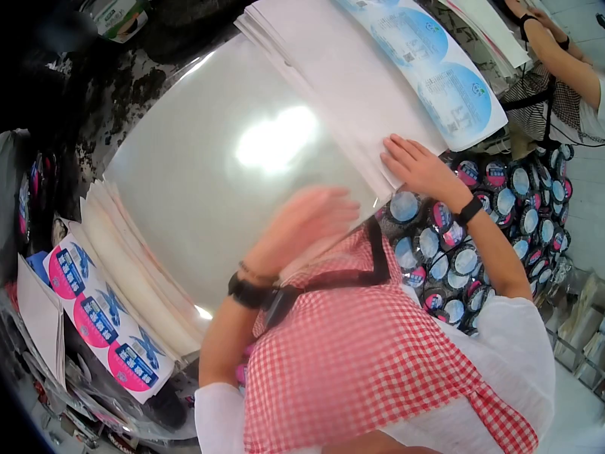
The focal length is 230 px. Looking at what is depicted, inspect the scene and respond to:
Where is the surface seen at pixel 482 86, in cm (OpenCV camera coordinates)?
(33.4, -27.7, 28.4)

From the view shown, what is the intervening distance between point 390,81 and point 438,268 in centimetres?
105.1

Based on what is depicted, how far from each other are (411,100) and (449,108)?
0.258 feet

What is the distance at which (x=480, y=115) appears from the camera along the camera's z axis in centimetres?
30.8

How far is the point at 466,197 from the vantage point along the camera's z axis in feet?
1.048

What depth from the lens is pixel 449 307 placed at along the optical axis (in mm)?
1174

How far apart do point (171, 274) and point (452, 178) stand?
0.557 m

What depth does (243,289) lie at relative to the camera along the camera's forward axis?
0.983ft

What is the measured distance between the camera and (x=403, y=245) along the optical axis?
1008 millimetres

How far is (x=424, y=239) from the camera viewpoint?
101.3cm

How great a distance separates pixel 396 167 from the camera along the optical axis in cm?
37.3

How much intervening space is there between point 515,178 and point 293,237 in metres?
1.332

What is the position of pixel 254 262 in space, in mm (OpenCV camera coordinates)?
(-63, 47, 301)

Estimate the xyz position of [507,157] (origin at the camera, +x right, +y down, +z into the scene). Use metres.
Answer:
(1.143, -0.409, 0.888)

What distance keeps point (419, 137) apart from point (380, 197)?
15.1 centimetres

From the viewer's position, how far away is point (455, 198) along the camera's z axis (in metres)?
0.328

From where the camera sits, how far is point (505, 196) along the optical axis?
906mm
